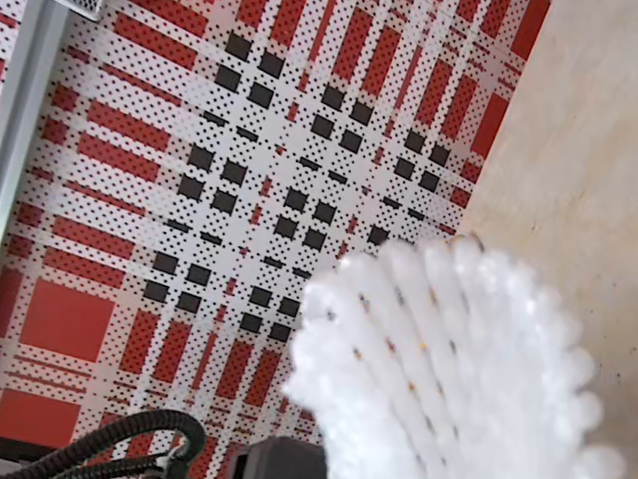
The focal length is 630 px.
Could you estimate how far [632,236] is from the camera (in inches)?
16.53

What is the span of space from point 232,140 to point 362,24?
0.178 meters

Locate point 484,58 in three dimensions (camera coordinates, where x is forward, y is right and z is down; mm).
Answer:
(737, 196, -193)

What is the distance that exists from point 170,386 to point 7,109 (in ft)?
0.948

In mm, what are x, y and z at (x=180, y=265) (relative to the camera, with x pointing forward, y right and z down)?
(714, -138, 30)

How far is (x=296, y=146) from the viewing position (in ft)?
2.348

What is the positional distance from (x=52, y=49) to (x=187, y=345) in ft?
0.940

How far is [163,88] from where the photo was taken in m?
0.680

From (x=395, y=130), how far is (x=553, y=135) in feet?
0.678

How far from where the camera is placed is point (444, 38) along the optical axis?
2.378 ft

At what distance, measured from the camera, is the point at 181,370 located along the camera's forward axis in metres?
0.734

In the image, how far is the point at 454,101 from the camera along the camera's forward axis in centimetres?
74.0

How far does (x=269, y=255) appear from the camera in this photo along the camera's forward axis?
0.731 m

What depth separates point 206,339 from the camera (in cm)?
73.4

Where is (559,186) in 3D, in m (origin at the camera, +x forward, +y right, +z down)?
(0.535, 0.213, -0.044)

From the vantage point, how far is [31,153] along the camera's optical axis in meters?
0.668

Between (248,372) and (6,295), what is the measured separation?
24.1cm

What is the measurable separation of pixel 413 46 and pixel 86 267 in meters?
0.404
